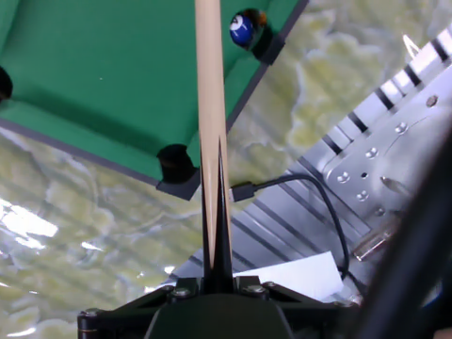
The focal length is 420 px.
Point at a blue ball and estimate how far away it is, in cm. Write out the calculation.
Position in the image: (241, 24)
Endpoints: (229, 27), (253, 34)
Span in the image = √((253 - 229)² + (34 - 27)²) = 25 px
True span ≈ 2.3 cm
Distance = focal length · true span / span in the image = 420 · 2.3 / 25 = 38.6 cm
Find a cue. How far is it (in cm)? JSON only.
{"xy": [220, 269], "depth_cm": 16.2}
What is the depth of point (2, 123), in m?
0.37
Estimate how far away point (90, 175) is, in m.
0.49
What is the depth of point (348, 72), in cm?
48.4
